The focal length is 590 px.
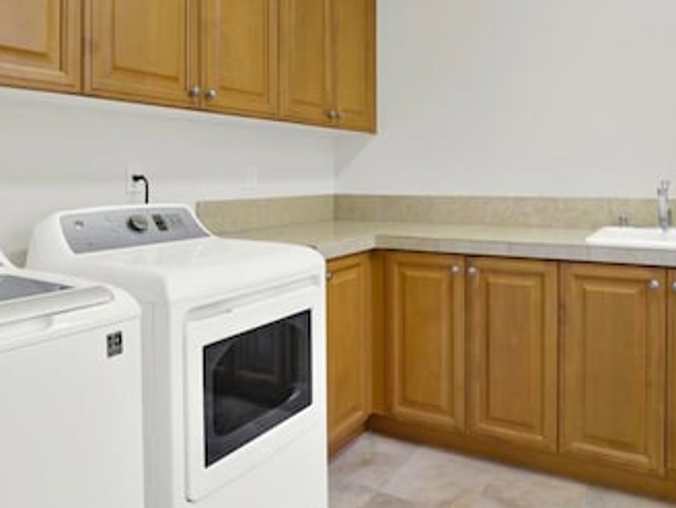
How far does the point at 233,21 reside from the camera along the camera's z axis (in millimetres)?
2231

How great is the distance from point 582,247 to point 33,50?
75.1 inches

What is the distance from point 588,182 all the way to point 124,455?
7.33ft

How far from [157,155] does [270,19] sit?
729 millimetres

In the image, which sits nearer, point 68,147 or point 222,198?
point 68,147

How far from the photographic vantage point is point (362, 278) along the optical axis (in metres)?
2.58

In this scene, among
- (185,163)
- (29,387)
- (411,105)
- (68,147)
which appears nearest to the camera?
(29,387)

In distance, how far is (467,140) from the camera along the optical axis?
298cm

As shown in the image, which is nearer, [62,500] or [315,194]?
[62,500]

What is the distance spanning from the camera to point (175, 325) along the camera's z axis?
59.5 inches

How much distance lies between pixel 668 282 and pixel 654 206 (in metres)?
0.65

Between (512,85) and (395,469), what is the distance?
1.86m

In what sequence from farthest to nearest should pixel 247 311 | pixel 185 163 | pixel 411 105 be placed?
pixel 411 105 → pixel 185 163 → pixel 247 311

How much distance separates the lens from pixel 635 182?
8.44 ft

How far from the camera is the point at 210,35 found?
7.01ft

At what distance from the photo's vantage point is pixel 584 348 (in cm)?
222

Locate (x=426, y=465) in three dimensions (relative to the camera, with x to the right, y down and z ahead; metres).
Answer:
(0.38, 0.86, 2.53)

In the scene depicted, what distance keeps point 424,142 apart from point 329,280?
3.73 ft

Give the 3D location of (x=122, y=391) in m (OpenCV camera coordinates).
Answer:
(-0.46, 0.29, 1.37)

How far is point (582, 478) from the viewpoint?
235 cm

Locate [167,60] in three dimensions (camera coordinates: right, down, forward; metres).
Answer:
(-0.57, -0.66, 1.98)

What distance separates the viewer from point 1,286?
1.46m

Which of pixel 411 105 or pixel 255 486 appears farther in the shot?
pixel 411 105
